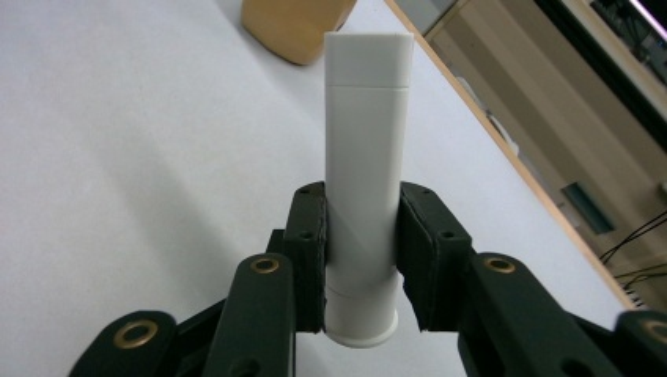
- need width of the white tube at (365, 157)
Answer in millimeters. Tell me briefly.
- To fit around the white tube at (365, 157), the fingers should spread 18 millimeters.
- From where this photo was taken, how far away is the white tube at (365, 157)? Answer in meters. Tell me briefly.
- From the viewpoint of this photo, the white tube at (365, 157) is 0.082 meters away.
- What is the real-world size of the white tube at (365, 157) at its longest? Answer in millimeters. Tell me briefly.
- Along its longest axis, the white tube at (365, 157) measures 80 millimeters.
